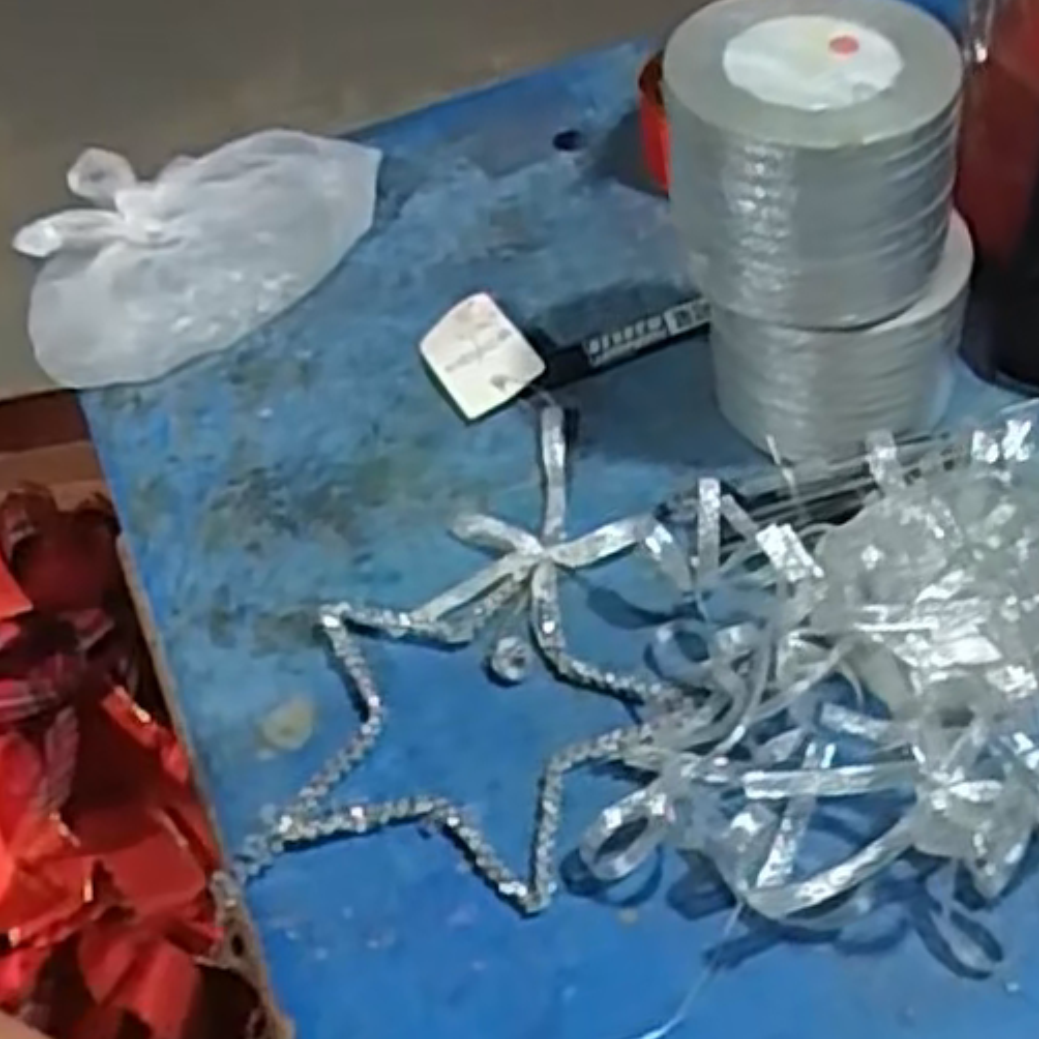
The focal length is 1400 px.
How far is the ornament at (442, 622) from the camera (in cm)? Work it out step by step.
Edge pixels: (550, 395), (314, 845)
True size ≈ 17.8 cm
Apparent size = √((550 − 314)² + (845 − 395)²) = 508 px
Distance from the camera = focal length × true size ÷ apparent size = 1400 × 17.8 ÷ 508 = 49.1 cm
